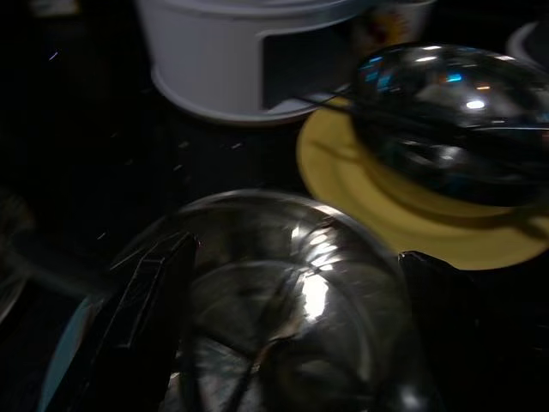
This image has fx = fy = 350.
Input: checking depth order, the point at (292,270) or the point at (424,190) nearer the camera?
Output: the point at (292,270)
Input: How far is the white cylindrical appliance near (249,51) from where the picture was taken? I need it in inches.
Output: approx. 11.4 inches
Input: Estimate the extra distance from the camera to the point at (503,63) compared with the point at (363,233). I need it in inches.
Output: approx. 4.1 inches
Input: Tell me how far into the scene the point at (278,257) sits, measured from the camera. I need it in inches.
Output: approx. 8.1 inches
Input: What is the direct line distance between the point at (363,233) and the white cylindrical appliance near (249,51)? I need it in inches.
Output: approx. 7.2 inches
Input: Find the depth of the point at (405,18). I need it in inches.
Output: approx. 14.8 inches
